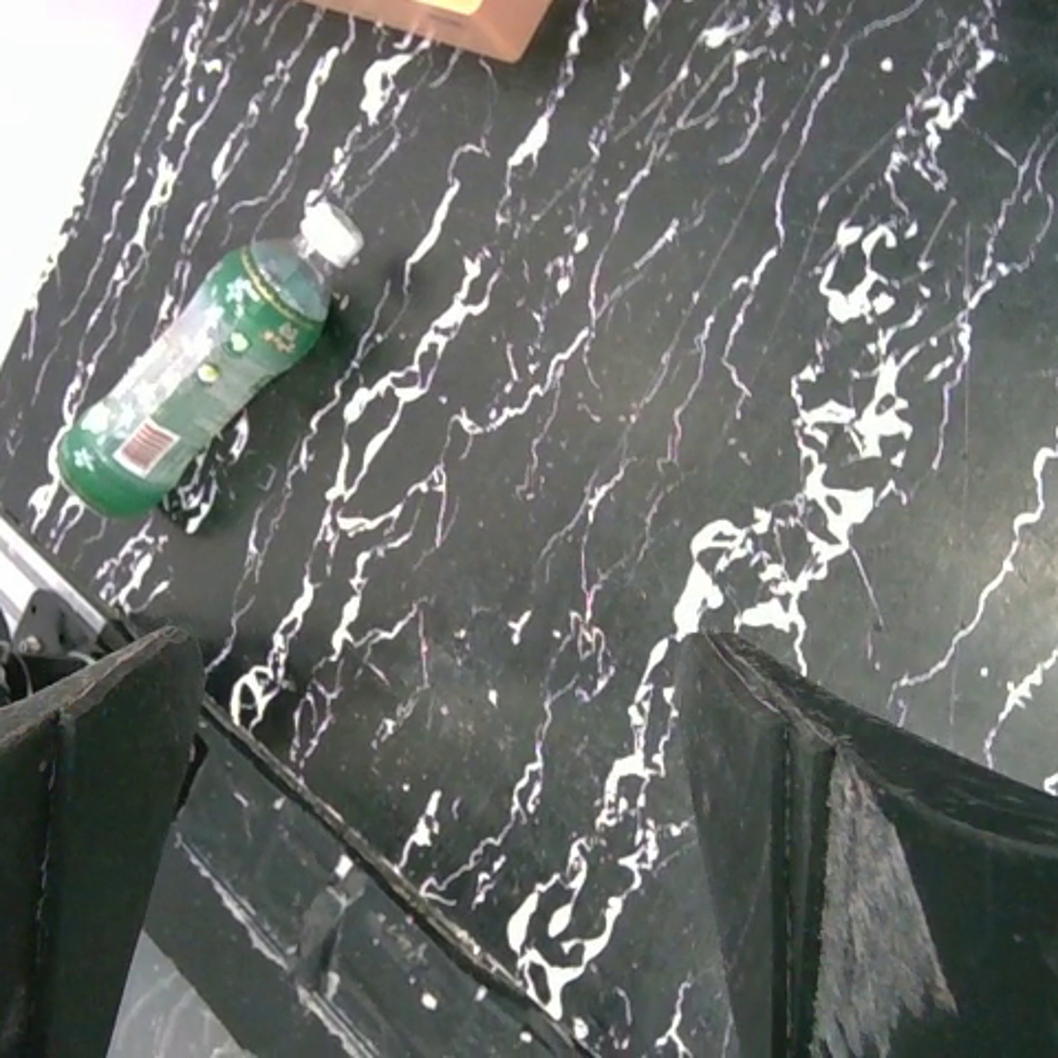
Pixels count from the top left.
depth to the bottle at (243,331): 49.3 cm
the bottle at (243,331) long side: 21.7 cm
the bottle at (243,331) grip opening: 5.6 cm
